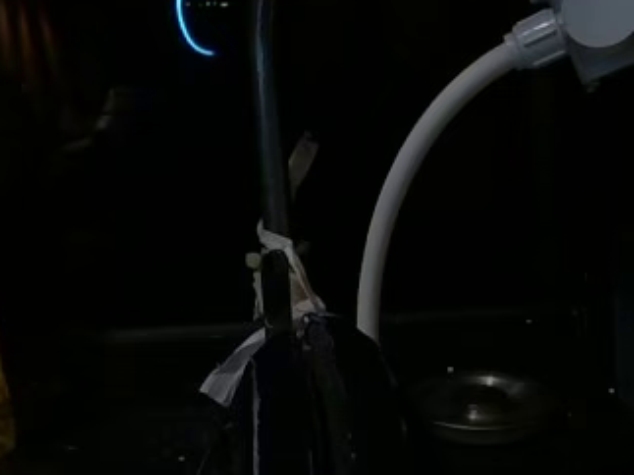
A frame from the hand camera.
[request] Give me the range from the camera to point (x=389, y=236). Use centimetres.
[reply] That's 35.5 centimetres.
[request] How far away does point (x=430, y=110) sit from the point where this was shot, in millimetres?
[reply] 324 millimetres or so.
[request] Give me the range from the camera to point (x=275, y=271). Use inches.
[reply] It's 15.3 inches away.
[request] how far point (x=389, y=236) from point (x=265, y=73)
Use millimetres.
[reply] They're about 113 millimetres apart.
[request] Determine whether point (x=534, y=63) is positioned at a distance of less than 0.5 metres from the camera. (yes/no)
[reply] yes
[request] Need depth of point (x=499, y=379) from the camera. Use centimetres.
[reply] Somewhere near 46.5 centimetres.
